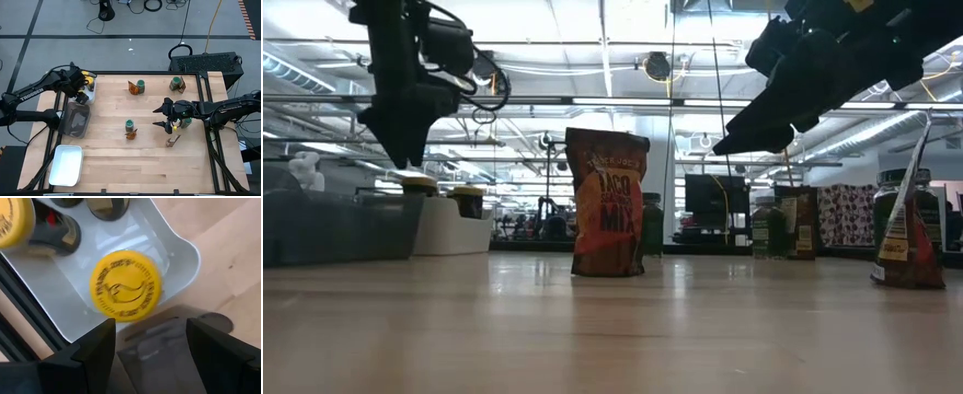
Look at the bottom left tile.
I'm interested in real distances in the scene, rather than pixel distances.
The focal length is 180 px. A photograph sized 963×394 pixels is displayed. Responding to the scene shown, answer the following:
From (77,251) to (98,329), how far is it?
15.9 centimetres

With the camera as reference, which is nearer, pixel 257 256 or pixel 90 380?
pixel 90 380

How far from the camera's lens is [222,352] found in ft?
0.22

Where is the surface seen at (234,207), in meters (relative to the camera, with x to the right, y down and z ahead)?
(0.127, -0.107, 0.212)

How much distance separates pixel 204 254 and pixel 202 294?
5.1cm

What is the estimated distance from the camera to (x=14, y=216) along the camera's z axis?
11.1cm

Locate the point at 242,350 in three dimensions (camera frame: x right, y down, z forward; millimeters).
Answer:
(42, 20, 64)

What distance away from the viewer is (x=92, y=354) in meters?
0.07

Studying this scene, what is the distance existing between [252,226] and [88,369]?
0.826 feet

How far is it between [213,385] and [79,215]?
8.63 inches

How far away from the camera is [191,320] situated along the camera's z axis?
0.326ft

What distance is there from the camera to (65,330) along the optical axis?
16.0 cm

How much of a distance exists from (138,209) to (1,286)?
0.637ft

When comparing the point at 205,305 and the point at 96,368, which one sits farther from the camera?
the point at 205,305

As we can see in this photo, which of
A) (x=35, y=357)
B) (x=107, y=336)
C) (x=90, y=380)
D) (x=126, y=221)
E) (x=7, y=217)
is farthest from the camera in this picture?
(x=35, y=357)

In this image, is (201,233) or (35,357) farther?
(35,357)

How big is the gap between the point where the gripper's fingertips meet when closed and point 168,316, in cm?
12.9

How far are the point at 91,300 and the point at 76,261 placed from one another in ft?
0.17

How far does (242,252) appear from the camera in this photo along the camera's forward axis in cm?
21.9

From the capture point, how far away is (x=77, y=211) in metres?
0.21

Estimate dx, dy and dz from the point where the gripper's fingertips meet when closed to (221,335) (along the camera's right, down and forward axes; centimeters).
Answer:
(2.8, -0.2, -3.2)

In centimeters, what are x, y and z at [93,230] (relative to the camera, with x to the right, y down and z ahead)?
(-4.5, -8.0, 21.8)

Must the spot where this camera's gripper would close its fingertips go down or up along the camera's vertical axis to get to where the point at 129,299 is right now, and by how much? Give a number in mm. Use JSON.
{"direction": "up", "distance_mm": 18}

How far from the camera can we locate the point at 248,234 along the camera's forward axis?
21.6 cm

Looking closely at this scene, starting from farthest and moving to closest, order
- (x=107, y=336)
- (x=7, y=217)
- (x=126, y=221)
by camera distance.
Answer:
1. (x=126, y=221)
2. (x=7, y=217)
3. (x=107, y=336)

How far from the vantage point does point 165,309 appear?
0.761ft

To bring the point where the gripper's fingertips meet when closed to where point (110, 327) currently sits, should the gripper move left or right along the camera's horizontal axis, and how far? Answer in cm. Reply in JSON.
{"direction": "left", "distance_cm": 2.2}
